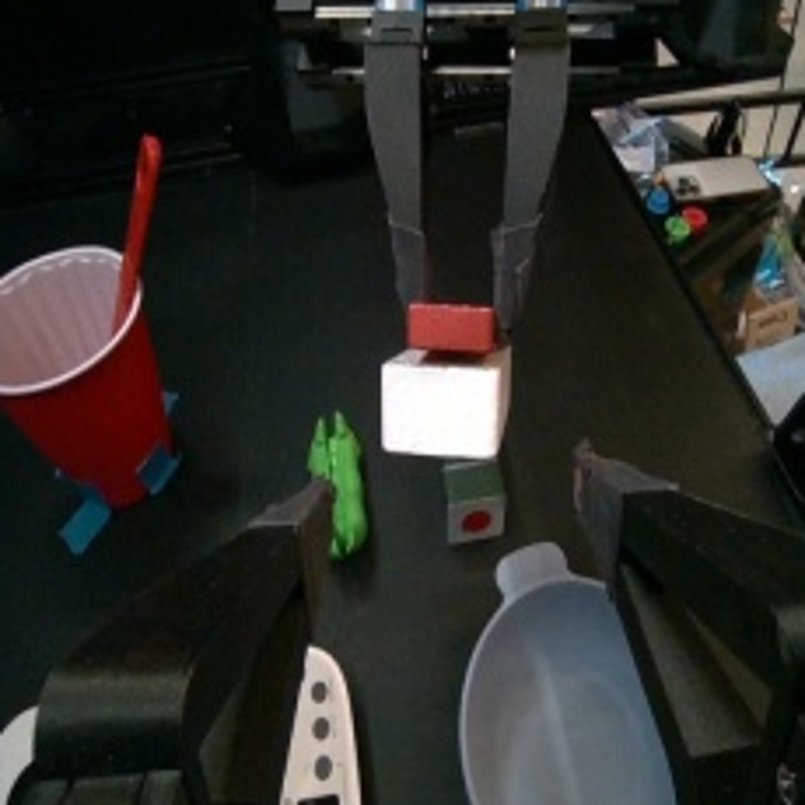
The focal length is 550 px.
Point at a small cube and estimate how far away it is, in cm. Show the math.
Position in the image: (477, 502)
Edges: (450, 503), (506, 499)
Size in the image = sqrt((506 - 450)^2 + (503 - 499)^2) = 56 px
True size: about 3.5 cm
Distance = focal length * true size / size in the image = 550 * 3.5 / 56 = 34.4 cm
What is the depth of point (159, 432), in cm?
36.9
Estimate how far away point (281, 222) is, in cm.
52.9
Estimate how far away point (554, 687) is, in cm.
29.7
